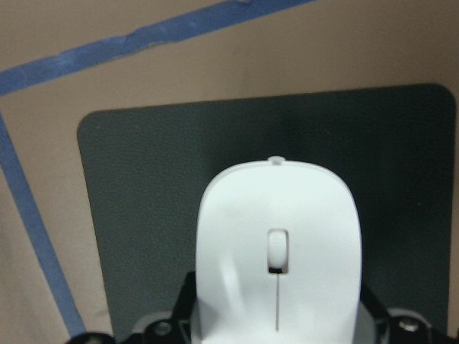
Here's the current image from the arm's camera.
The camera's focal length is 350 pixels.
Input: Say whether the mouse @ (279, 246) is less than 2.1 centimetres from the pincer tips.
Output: No
